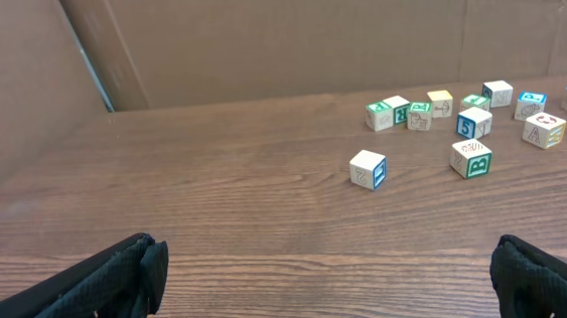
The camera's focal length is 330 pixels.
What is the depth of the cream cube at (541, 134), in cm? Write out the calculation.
Actual span ≈ 3.9 cm
Edge pixels: (538, 145), (549, 115)
Apparent span = √((549 - 538)² + (145 - 115)²) = 32 px
Depth = focal length · actual span / apparent span = 330 · 3.9 / 32 = 40.2 cm
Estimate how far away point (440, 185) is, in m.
0.362
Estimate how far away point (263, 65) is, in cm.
64.6
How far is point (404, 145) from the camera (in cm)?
44.1
